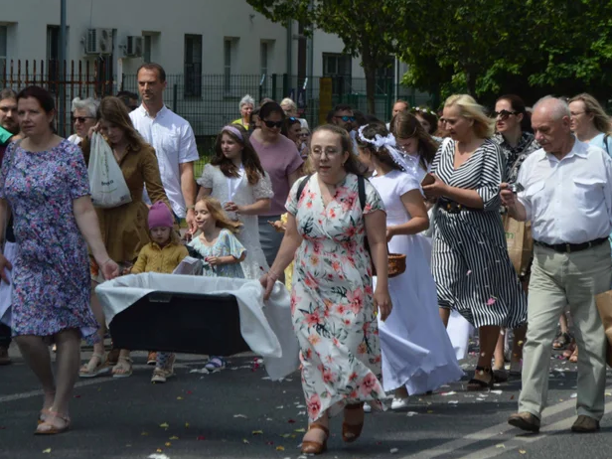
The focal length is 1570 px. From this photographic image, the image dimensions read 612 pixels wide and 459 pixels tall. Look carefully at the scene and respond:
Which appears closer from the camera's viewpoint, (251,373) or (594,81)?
(251,373)

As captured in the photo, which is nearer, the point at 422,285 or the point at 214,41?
the point at 422,285

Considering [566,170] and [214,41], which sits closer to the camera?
[566,170]

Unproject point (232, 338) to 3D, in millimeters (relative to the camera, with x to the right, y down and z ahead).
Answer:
(-379, 565, 8156)

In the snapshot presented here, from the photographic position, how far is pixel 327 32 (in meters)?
41.2

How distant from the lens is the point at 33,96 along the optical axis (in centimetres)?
815

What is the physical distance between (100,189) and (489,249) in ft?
8.55

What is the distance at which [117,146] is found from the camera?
1067cm

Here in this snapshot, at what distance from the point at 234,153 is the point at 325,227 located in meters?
3.38

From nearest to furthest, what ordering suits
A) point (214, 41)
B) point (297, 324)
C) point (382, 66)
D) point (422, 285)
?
point (297, 324), point (422, 285), point (382, 66), point (214, 41)

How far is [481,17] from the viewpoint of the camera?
4014cm

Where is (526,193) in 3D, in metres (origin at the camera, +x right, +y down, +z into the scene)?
(1.21, -0.20, 8.74)

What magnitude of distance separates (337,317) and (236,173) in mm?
3401

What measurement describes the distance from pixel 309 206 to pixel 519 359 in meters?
3.35

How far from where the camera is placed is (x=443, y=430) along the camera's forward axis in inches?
339

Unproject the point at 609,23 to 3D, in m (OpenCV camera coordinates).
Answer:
(8.63, -5.87, 45.21)

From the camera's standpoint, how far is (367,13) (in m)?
39.7

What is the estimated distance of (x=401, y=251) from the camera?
31.9 ft

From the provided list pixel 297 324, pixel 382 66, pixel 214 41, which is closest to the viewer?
pixel 297 324

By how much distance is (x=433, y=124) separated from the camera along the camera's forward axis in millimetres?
13619

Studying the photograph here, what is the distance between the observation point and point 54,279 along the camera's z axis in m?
8.20

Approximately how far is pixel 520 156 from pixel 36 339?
397 cm

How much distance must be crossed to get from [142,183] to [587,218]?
342 centimetres
